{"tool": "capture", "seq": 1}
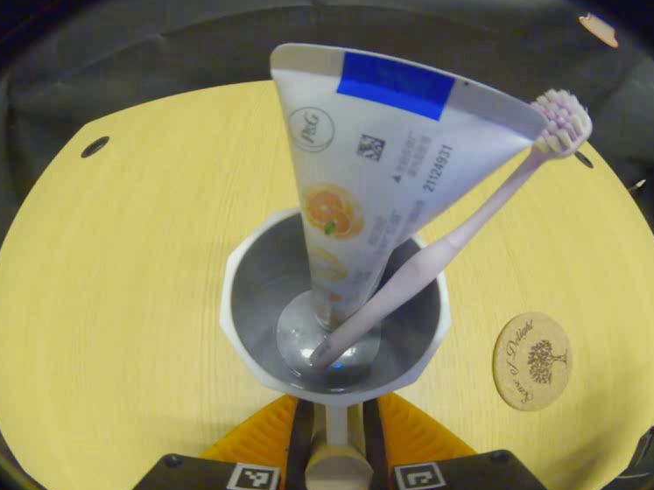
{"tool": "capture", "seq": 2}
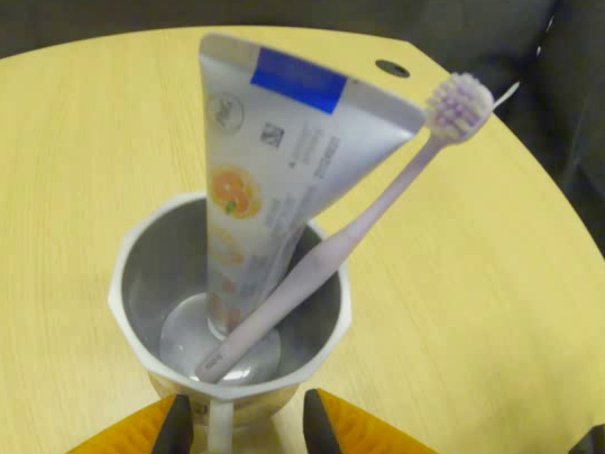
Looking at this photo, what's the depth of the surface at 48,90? about 29.8 cm
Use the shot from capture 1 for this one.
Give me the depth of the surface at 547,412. about 14.5 cm
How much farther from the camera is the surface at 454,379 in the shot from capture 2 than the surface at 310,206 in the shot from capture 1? 15.2 cm
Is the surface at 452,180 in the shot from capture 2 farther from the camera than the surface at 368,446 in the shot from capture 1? yes
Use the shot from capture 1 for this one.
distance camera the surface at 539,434 about 13.4 cm
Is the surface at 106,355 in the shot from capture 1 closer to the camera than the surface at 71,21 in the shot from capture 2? yes
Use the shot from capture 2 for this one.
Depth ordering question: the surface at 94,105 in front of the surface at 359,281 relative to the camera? no
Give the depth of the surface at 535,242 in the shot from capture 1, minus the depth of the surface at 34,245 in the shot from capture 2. 3.2 cm
